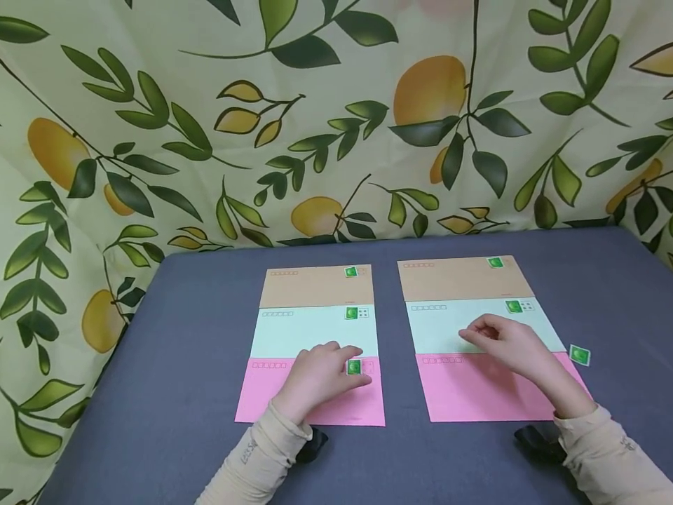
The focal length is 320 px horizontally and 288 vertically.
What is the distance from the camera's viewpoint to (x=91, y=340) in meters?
0.496

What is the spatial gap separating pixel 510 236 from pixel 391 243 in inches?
9.53

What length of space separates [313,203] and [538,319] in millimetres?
448

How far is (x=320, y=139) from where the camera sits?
53.0 centimetres

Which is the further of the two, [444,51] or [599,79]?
[599,79]

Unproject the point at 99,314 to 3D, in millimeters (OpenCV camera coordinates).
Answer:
(-401, 116, 519)

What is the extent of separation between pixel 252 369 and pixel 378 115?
49.5cm

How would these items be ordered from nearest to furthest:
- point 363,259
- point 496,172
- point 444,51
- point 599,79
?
1. point 444,51
2. point 599,79
3. point 496,172
4. point 363,259

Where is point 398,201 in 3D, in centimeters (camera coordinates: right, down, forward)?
(11.9, -11.0, 63.7)

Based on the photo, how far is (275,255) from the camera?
74.2cm

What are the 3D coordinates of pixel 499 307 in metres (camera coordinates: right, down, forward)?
(0.280, 0.105, 0.585)

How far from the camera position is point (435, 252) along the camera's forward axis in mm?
694

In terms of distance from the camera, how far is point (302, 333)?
582 mm

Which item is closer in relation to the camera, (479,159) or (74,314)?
(74,314)

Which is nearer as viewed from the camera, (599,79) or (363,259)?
(599,79)

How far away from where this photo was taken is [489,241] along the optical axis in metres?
0.705

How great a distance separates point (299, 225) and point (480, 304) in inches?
14.97

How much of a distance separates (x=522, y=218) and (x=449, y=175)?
0.216 meters

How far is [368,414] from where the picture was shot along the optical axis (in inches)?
18.38

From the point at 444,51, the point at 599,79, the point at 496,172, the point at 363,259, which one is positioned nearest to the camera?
the point at 444,51

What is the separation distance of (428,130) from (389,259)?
0.942 feet

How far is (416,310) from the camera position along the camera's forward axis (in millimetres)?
592

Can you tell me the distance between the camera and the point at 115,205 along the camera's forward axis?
1.944 ft
